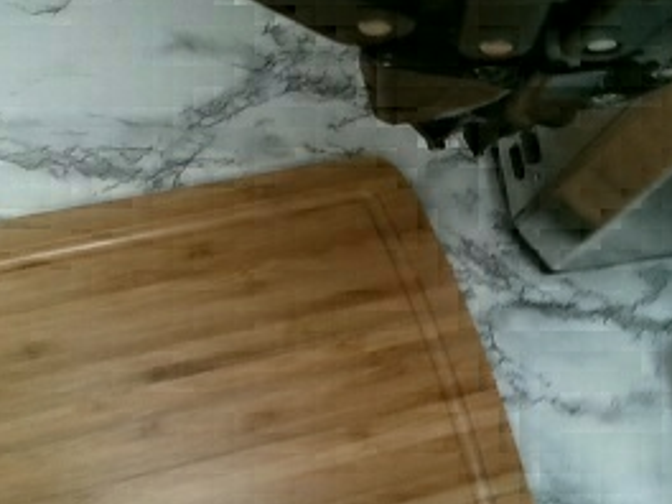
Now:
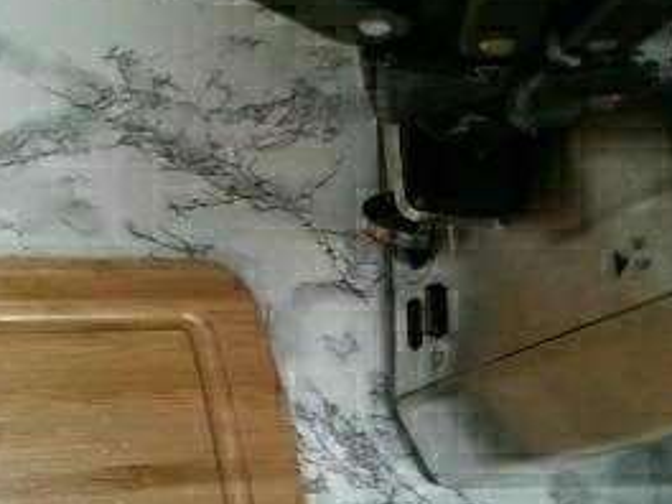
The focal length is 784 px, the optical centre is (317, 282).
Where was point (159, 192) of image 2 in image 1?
[319, 118]
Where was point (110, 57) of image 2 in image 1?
[266, 32]
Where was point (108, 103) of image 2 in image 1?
[272, 64]
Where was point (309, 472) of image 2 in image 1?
[461, 286]
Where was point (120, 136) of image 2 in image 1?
[286, 85]
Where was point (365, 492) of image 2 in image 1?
[502, 294]
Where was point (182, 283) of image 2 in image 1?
[352, 173]
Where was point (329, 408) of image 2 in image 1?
[466, 242]
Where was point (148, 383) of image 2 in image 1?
[346, 239]
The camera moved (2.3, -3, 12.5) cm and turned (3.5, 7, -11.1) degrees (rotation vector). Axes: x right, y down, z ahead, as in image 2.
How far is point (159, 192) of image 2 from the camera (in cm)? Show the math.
Same point in image 1: (319, 118)
Lens distortion: small
With the camera's turn undone = (319, 118) rotated by (-3.5, -7, 11.1) degrees = (251, 161)
Shift in x = 251 - 159 = 92 px
Pixels from centre = 251 - 317 = -66 px
Depth = (focal length * move right - pixels from centre * move ahead) / shift = (784 * 2.3 - (-66) * 12.5) / 92 = (1803.2 - (-825)) / 92 = 2628.2 / 92 = 28.6 cm
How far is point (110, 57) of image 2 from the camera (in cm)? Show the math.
Same point in image 1: (266, 32)
Lens distortion: small
With the camera's turn undone = (266, 32) rotated by (-3.5, -7, 11.1) degrees = (216, 67)
Shift in x = 216 - 110 = 106 px
Pixels from centre = 216 - 317 = -101 px
Depth = (focal length * move right - pixels from centre * move ahead) / shift = (784 * 2.3 - (-101) * 12.5) / 106 = (1803.2 - (-1262.5)) / 106 = 3065.7 / 106 = 28.9 cm
